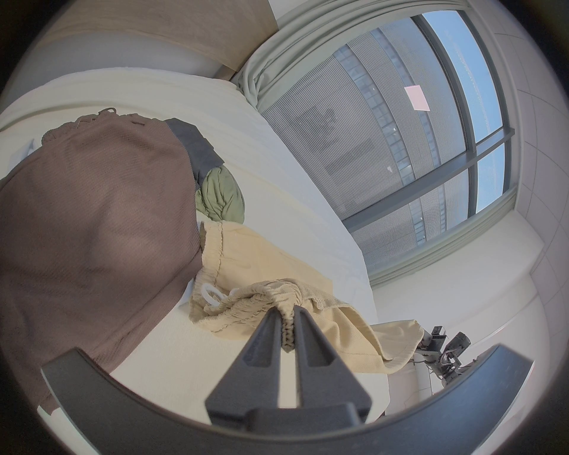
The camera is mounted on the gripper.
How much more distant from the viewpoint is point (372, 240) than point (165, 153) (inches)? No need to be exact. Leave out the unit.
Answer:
54
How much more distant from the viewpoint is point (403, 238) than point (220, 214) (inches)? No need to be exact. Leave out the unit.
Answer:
48
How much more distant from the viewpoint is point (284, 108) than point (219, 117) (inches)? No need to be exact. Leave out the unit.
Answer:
21
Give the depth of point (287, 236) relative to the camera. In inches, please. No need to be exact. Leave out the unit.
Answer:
18
